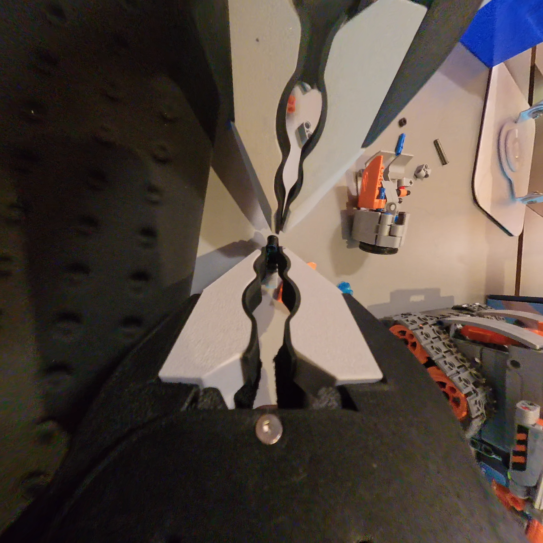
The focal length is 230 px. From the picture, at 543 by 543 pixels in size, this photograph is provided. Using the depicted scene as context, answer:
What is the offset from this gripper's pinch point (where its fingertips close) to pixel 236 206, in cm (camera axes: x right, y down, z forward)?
(-2.5, -3.0, 0.4)

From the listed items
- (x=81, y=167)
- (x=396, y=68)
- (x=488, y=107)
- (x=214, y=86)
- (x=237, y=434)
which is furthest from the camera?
(x=488, y=107)

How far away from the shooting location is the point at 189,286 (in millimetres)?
128

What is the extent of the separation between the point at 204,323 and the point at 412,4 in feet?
0.389

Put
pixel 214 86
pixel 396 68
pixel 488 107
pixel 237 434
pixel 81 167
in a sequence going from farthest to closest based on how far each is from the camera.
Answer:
pixel 488 107, pixel 214 86, pixel 81 167, pixel 396 68, pixel 237 434

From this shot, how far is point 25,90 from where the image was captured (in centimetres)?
9.4

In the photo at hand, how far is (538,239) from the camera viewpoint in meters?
0.414

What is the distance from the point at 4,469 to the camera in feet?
0.297

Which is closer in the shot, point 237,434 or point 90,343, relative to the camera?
point 237,434

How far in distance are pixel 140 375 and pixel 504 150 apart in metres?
0.503

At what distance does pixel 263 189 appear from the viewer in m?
0.117

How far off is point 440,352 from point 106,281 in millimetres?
222

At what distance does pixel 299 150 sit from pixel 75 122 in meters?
0.138

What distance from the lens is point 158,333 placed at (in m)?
0.076

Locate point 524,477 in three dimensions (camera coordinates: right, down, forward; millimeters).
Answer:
(151, 123, 136)

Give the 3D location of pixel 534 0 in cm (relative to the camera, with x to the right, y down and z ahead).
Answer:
(27.2, -28.1, 23.6)

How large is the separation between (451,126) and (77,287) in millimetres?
401

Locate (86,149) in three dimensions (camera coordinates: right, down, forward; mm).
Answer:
(-83, -55, 102)

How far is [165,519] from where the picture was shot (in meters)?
0.038

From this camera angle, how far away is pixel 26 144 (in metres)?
0.094

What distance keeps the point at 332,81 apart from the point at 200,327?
0.100 meters

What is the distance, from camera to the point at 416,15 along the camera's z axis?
69mm

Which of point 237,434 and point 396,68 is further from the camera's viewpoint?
point 396,68

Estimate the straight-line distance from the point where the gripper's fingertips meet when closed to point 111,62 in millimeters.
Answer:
121

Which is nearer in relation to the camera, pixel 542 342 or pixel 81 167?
pixel 81 167

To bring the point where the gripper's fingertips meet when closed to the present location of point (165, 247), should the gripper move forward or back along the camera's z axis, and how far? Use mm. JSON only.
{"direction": "back", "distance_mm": 35}

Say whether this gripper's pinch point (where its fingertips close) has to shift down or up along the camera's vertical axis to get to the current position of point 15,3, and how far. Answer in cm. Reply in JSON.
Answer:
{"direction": "up", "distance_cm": 9.4}
